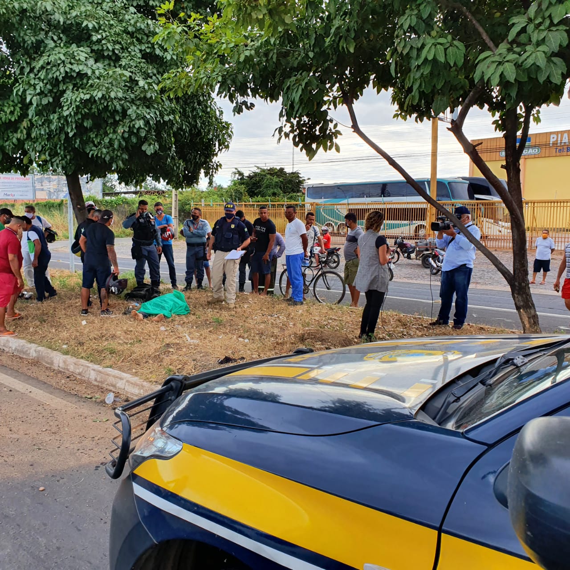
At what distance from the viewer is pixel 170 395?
2.51 metres

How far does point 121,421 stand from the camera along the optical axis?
2.13 metres

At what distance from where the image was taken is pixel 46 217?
3522 cm

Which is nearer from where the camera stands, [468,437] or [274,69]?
[468,437]

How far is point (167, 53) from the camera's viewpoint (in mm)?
8211

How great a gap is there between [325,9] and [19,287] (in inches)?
225

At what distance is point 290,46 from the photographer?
5645 mm

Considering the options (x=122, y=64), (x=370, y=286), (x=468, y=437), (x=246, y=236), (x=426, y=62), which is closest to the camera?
(x=468, y=437)

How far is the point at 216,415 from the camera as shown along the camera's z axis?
1812 millimetres

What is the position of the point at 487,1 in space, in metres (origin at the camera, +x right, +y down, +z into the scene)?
(2.12, -2.96, 5.25)

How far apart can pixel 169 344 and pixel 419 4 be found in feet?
14.9

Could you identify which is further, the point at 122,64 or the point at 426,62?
the point at 122,64

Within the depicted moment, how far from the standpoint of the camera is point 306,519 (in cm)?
137

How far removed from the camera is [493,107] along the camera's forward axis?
19.5ft

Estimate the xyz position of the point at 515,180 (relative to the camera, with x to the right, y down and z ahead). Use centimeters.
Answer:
(255, -116, 557)

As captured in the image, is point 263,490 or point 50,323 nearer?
point 263,490

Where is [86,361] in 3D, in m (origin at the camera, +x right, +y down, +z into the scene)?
(-2.25, 0.87, 5.72)

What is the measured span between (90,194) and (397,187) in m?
24.0

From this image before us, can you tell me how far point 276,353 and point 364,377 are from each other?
4186 mm

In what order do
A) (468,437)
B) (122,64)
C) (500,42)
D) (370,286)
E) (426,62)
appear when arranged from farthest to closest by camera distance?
(122,64), (370,286), (500,42), (426,62), (468,437)

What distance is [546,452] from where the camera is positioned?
0.91 meters

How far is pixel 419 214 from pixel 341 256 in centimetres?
579

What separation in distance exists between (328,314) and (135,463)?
6.63 metres
